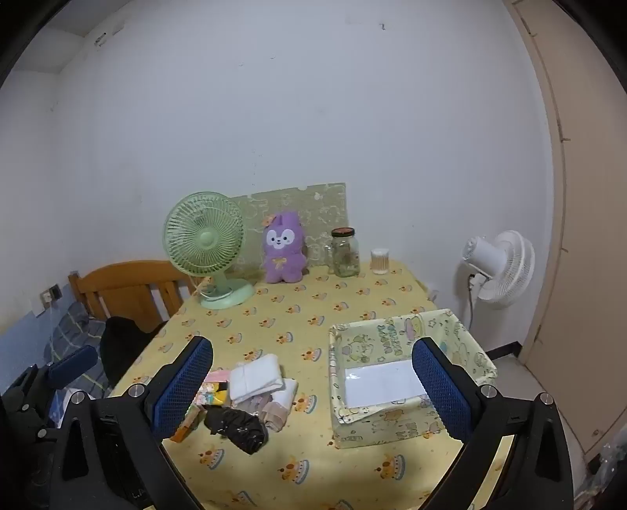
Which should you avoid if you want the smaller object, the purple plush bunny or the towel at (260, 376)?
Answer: the purple plush bunny
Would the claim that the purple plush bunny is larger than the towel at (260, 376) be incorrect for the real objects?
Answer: no
